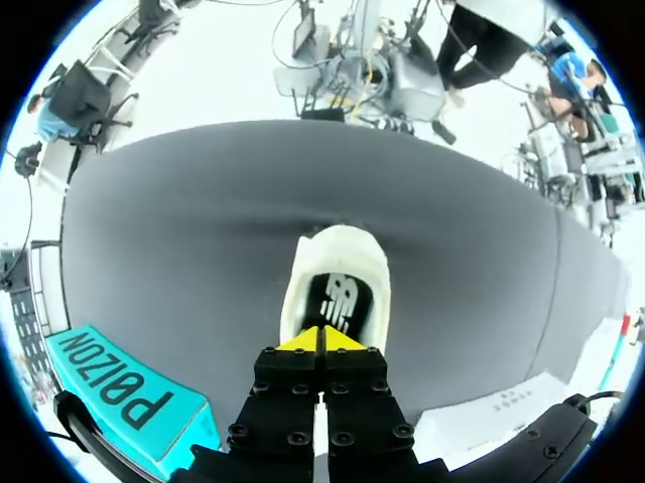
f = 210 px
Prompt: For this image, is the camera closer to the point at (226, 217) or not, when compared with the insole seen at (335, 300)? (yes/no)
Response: no

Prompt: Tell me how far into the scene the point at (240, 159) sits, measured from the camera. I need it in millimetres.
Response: ~223 mm

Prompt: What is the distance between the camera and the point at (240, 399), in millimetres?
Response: ~228 mm

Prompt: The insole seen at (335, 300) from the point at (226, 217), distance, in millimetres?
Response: ~151 mm

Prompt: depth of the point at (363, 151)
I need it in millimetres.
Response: ~221 mm

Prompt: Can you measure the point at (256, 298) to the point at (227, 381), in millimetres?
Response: ~140 mm

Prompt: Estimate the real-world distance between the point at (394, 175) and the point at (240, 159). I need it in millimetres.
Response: ~180 mm

